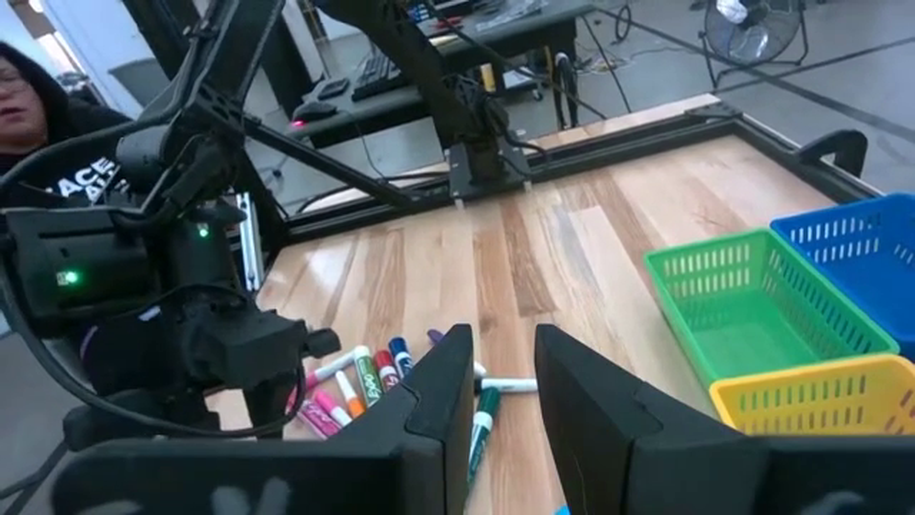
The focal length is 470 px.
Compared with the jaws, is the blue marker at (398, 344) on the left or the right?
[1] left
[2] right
[1]
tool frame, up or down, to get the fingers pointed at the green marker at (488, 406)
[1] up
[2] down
[2]
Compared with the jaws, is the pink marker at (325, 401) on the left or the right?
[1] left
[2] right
[1]
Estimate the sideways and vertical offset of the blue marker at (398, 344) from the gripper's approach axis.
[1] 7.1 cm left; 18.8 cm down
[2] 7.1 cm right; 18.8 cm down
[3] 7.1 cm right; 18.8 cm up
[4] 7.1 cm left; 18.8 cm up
[1]
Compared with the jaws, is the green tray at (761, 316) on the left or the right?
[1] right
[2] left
[1]
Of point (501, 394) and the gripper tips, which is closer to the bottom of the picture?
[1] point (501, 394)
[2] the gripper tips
[1]
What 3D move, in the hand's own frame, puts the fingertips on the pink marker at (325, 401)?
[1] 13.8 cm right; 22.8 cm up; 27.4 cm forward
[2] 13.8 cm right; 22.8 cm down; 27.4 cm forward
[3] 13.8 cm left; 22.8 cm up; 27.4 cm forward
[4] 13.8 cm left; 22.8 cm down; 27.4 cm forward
[4]
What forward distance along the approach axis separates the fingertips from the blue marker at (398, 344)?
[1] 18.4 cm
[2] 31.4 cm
[2]
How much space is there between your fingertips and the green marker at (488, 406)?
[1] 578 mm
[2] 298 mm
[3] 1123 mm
[2]
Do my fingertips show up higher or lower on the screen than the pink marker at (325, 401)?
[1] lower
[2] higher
[2]
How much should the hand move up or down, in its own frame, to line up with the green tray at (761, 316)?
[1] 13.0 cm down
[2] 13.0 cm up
[1]
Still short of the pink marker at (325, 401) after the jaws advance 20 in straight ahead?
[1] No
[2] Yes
[1]
